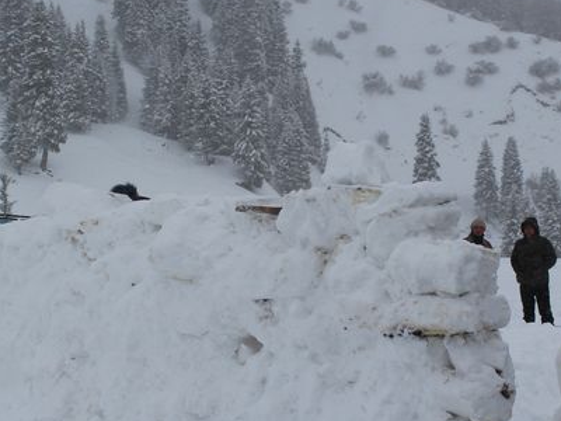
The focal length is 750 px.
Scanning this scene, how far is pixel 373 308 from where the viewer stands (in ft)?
11.7

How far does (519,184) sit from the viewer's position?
61391 millimetres

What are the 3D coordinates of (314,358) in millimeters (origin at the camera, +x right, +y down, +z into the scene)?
(170, 733, 3760)

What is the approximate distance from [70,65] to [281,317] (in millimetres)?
54162

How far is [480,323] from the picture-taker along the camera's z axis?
3293 mm

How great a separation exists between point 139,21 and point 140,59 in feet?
11.8

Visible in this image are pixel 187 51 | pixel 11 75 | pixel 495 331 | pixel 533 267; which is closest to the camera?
pixel 495 331

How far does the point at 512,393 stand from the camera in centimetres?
332

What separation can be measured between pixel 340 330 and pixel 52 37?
1914 inches

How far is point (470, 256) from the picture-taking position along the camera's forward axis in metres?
3.29

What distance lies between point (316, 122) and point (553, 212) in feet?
86.2

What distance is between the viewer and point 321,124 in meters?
75.2

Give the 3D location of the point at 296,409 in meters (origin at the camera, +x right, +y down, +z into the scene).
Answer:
(0.08, 0.98, 3.74)

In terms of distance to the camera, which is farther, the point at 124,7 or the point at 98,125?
the point at 124,7

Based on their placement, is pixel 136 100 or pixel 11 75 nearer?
pixel 11 75

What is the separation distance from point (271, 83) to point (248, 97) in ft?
57.3

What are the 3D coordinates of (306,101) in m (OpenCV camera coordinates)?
(2.44, -10.28, 70.94)

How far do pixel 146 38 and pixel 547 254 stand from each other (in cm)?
6353

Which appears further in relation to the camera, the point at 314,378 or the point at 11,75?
the point at 11,75

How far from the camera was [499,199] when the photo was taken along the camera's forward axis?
61.2m

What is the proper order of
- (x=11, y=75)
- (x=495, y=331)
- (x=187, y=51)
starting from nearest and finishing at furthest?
1. (x=495, y=331)
2. (x=11, y=75)
3. (x=187, y=51)

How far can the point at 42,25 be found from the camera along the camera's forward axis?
46.7 meters

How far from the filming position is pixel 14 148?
143ft
